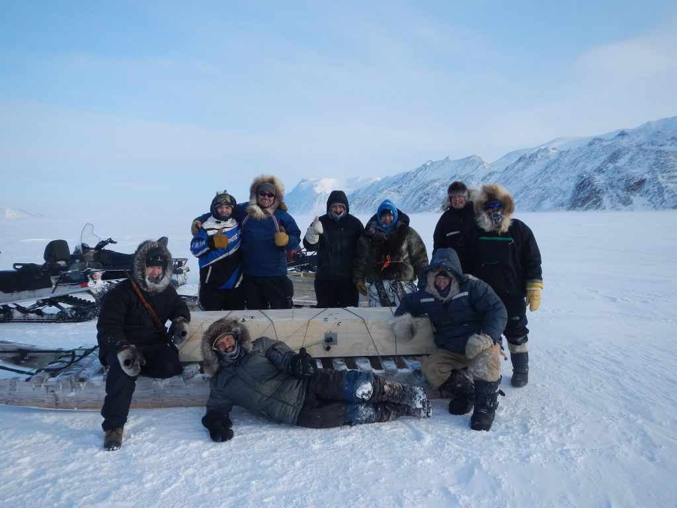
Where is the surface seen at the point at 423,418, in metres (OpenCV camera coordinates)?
(0.52, 1.00, 2.75)

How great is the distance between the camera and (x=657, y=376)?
3.26m

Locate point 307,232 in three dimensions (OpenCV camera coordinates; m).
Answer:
(-0.27, -0.18, 3.86)

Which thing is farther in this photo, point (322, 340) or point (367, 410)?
point (322, 340)

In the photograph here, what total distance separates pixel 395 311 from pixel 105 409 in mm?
1976

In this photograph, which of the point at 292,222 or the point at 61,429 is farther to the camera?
the point at 292,222

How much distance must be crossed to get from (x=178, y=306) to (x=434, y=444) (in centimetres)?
185

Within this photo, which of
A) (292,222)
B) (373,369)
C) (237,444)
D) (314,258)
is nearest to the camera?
(237,444)

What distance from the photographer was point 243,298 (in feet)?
13.4

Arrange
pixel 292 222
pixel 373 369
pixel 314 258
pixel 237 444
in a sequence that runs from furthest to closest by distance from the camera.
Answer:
1. pixel 314 258
2. pixel 292 222
3. pixel 373 369
4. pixel 237 444

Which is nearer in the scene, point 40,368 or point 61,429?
point 61,429

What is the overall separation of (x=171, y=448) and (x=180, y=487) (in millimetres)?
375

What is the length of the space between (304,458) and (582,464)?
1.38m

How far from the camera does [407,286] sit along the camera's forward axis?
155 inches

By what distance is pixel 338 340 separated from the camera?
10.8 feet

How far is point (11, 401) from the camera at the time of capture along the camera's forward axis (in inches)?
114

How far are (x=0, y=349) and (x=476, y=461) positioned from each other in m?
3.66

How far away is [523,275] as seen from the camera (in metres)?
3.36

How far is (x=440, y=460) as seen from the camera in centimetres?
229

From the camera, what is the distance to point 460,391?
291 cm

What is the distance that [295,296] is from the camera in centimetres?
646

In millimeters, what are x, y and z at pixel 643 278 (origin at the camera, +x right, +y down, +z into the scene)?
(5009, 407, 7418)

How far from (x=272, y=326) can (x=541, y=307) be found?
12.7 feet
